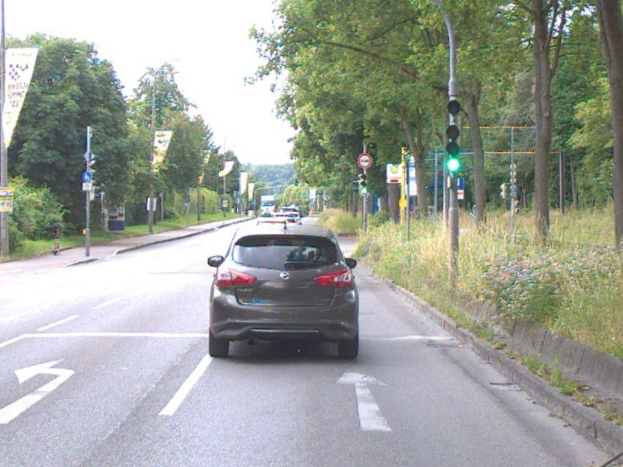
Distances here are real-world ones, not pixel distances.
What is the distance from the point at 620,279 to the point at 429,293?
10.8 metres

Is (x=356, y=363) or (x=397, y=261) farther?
(x=397, y=261)

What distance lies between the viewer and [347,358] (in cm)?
1508

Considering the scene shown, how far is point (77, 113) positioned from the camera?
2488 inches

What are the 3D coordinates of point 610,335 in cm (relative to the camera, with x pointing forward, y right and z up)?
(1207, 278, -91)

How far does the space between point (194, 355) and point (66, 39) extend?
5273 centimetres

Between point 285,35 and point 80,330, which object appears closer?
point 80,330

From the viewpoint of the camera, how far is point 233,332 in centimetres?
1447

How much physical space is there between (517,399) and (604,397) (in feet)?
5.16

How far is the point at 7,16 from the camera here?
49.5 meters

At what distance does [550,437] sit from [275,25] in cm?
2601

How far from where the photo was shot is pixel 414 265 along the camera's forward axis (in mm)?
32221

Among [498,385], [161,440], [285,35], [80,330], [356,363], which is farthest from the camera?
[285,35]

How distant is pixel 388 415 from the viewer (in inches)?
430

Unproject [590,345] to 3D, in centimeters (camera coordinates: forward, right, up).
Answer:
(1250, 268, -102)

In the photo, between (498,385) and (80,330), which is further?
(80,330)

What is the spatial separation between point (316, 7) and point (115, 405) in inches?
897

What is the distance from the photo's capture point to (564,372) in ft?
38.4

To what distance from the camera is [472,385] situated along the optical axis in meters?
12.9

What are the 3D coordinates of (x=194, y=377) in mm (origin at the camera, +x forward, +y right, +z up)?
(13426, -1202, -1411)

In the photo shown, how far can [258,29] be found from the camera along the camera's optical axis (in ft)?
114

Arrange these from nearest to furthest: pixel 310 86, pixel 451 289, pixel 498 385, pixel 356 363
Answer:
1. pixel 498 385
2. pixel 356 363
3. pixel 451 289
4. pixel 310 86

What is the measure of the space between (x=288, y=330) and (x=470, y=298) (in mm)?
7201
